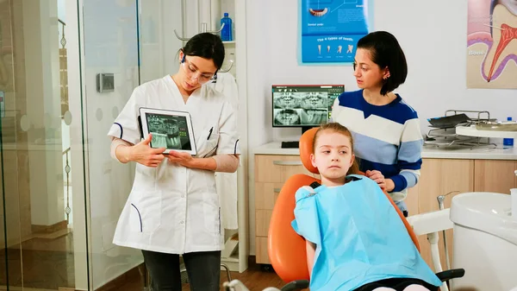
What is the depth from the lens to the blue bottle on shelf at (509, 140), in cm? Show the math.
Edges: (508, 116), (508, 146)
Real size parallel to the image plane ≈ 17.7 cm
Size in the image = 146 − 116 = 30 px
Focal length ≈ 600 px
Depth = focal length × real size / size in the image = 600 × 17.7 / 30 = 354.0 cm
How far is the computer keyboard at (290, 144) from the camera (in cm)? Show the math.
Edges: (281, 144), (298, 144)
Real size parallel to the image plane ≈ 11.0 cm
Size in the image = 298 − 281 = 17 px
Depth = focal length × real size / size in the image = 600 × 11.0 / 17 = 388.2 cm
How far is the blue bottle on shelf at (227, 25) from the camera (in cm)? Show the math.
Edges: (226, 12), (226, 41)
Real size parallel to the image plane ≈ 18.3 cm
Size in the image = 41 − 12 = 29 px
Depth = focal length × real size / size in the image = 600 × 18.3 / 29 = 378.6 cm
